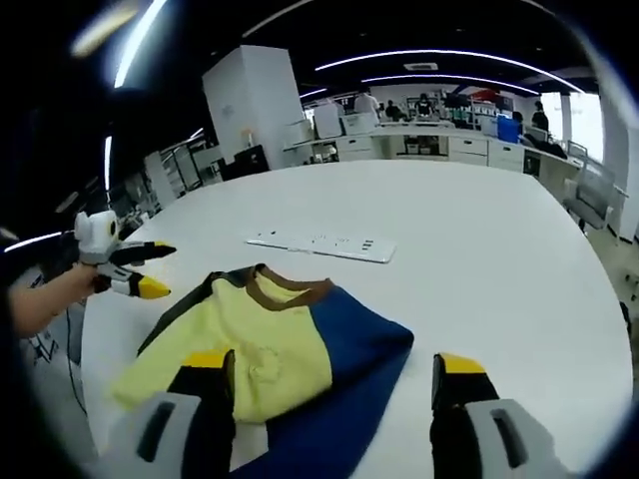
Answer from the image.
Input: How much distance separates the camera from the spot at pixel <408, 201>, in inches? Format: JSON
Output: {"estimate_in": 16.3}
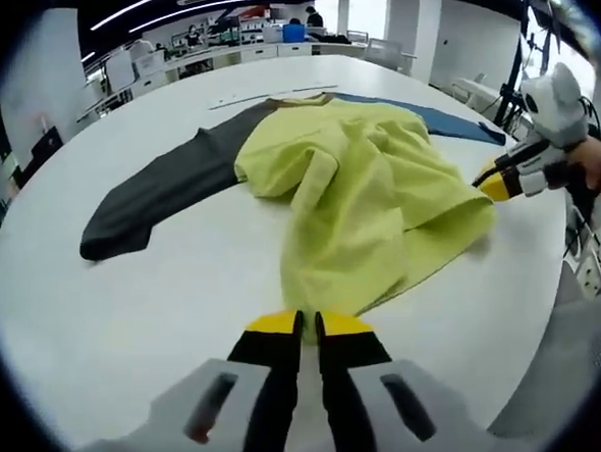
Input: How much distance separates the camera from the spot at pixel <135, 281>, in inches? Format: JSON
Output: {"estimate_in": 5.6}
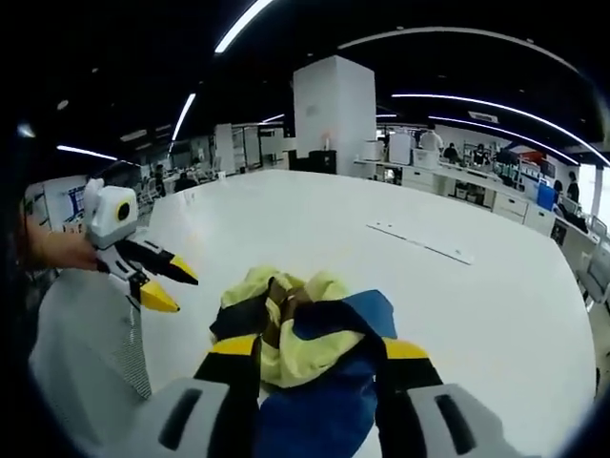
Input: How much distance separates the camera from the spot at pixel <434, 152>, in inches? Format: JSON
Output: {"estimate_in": 71.8}
